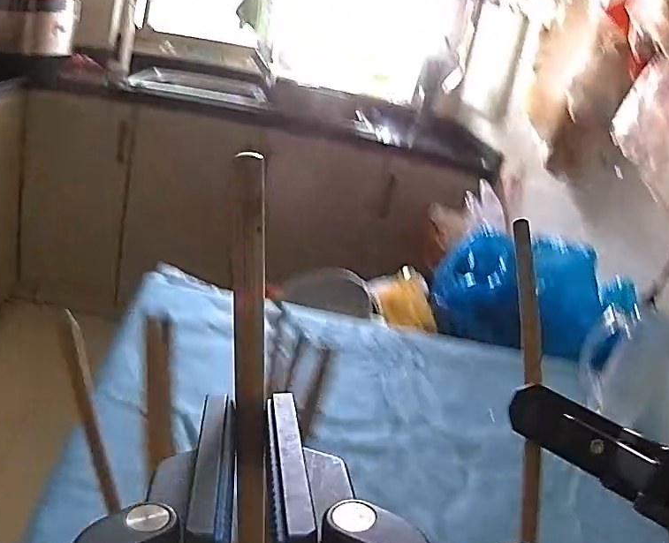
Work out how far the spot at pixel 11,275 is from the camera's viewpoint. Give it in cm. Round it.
roughly 157 centimeters
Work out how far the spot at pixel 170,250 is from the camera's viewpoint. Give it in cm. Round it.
roughly 162 centimeters
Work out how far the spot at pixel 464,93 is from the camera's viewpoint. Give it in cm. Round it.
roughly 184 centimeters
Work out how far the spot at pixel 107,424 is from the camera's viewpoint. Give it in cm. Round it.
roughly 41 centimeters
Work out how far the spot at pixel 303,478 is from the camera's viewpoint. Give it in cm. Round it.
roughly 9 centimeters
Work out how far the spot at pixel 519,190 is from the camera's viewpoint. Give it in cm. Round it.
roughly 144 centimeters
